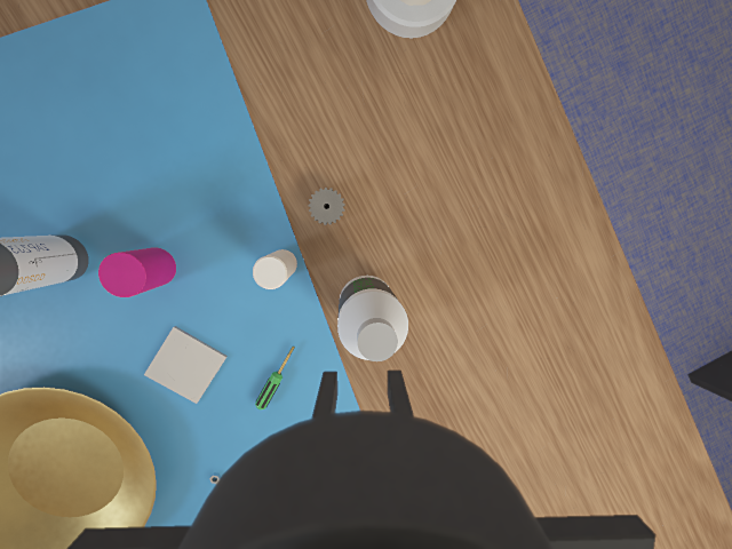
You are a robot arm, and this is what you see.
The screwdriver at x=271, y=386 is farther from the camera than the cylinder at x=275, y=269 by 7.3 cm.
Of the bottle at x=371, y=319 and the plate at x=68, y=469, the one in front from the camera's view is the bottle.
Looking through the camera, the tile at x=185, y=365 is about 37.5 cm away.
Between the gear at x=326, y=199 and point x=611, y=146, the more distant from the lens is point x=611, y=146.
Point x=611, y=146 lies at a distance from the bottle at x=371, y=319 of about 111.5 cm.
